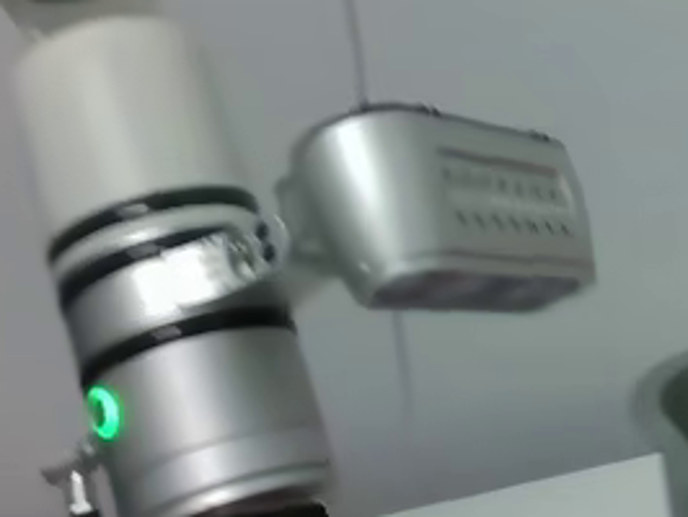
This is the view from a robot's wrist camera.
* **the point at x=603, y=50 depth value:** 85.2 centimetres.
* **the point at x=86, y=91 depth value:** 45.9 centimetres.
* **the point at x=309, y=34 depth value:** 83.9 centimetres.
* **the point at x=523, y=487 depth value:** 86.4 centimetres.
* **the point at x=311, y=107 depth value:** 85.3 centimetres.
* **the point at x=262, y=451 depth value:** 42.8 centimetres.
